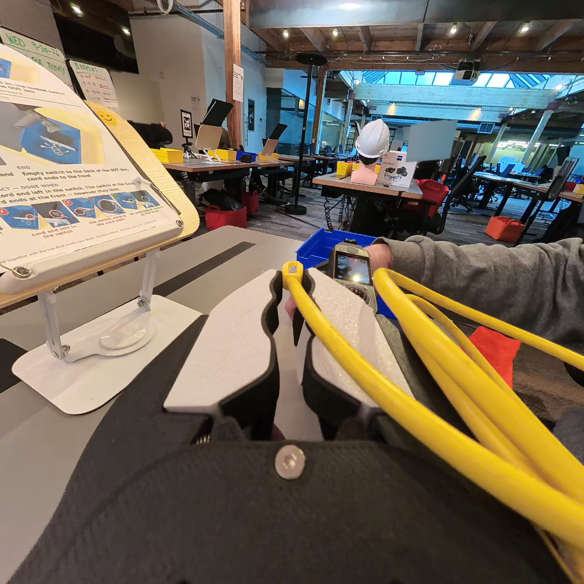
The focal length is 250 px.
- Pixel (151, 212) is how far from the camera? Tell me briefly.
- Maybe 355 mm.
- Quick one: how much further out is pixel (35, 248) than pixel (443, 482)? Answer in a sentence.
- Pixel (35, 248) is farther by 193 mm.
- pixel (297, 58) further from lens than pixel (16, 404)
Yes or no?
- yes
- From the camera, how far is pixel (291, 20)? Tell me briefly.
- Somewhere near 3430 mm.
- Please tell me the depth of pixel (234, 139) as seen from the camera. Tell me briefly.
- Roughly 4176 mm.
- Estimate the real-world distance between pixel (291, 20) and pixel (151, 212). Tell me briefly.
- About 4800 mm, straight-line.
